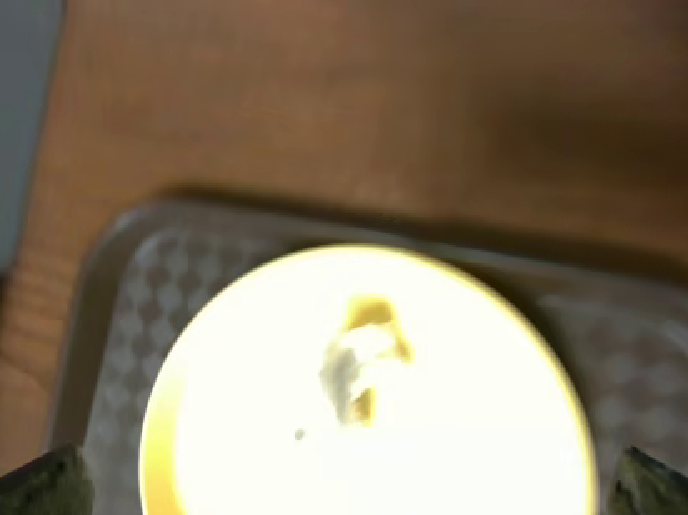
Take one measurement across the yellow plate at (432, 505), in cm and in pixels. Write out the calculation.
Real size ~ 18.3 cm
Opposite edges: (145, 423), (583, 420)
Size in pixels = sqrt((583 - 145)**2 + (423 - 420)**2) = 438 px
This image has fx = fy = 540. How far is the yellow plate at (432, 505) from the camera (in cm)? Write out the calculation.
Distance = focal length * real size / size in pixels = 540 * 18.3 / 438 = 22.6 cm
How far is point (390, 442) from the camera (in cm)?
23.2
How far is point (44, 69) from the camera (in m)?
0.294
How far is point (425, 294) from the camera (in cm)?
22.2
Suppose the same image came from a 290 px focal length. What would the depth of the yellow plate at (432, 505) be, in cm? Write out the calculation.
Distance = focal length * real size / size in pixels = 290 * 18.3 / 438 = 12.1 cm
